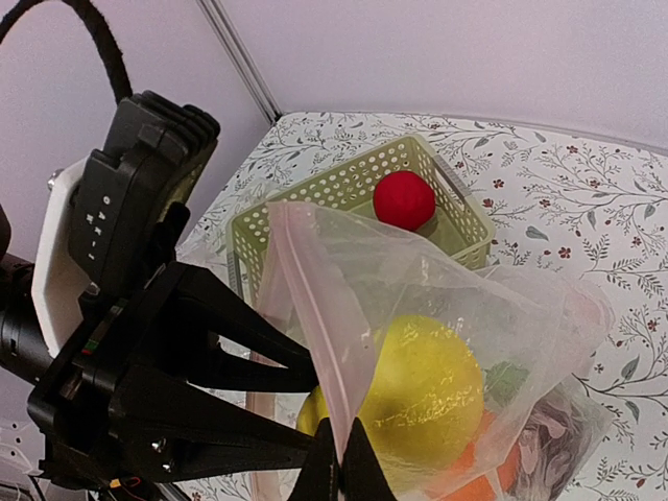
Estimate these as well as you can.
the spot at pixel (305, 171) observed depth:
62.4 cm.
lens-to-spot at pixel (451, 153) distance:
52.8 cm.
further back: the spot at pixel (145, 120) or the spot at pixel (590, 262):
The spot at pixel (590, 262).
shallower of the spot at pixel (525, 228) and the spot at pixel (79, 192):
The spot at pixel (79, 192).
the spot at pixel (214, 248) z-depth:
58.4 cm.
Distance (the spot at pixel (305, 171), the spot at pixel (145, 120)):
56.6 cm.
